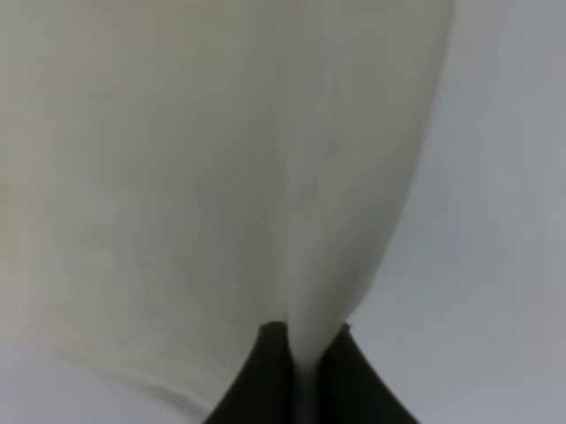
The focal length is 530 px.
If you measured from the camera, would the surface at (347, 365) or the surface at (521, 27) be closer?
the surface at (347, 365)
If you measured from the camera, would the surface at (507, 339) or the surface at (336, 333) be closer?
the surface at (336, 333)
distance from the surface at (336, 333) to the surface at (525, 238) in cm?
roughly 7.5 centimetres
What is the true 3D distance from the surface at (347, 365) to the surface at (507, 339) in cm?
roughly 9.3 centimetres
